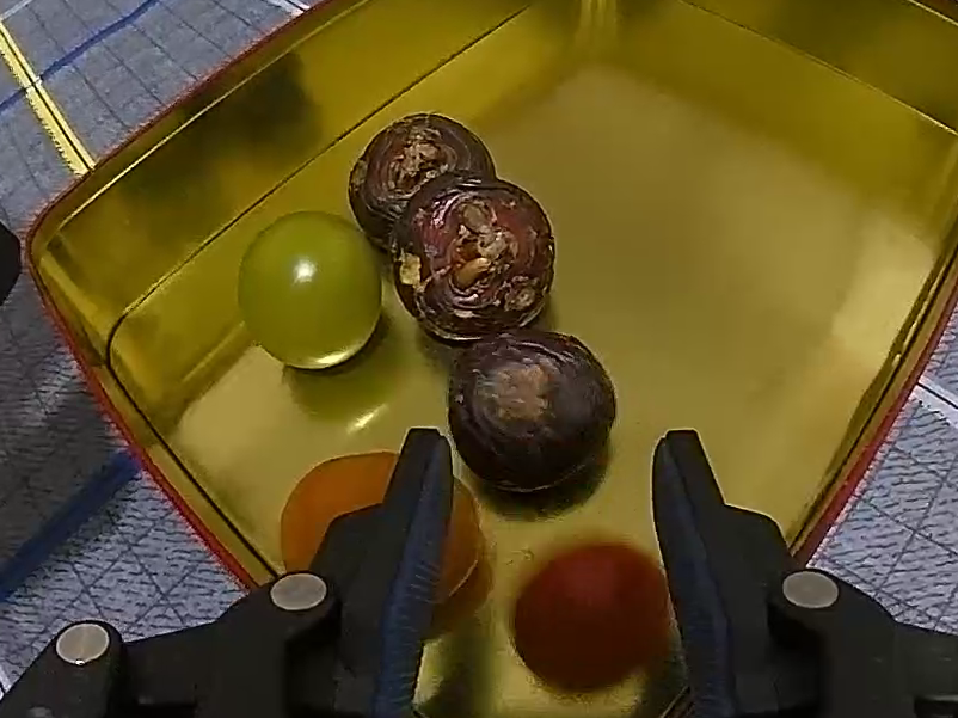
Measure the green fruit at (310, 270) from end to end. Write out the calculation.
Physical size ≈ 3.7 cm
Endpoints: (310, 212), (310, 370)
Apparent size = 370 - 212 = 158 px
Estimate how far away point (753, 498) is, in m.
0.156
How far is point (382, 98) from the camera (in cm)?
23.3
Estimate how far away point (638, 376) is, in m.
0.176
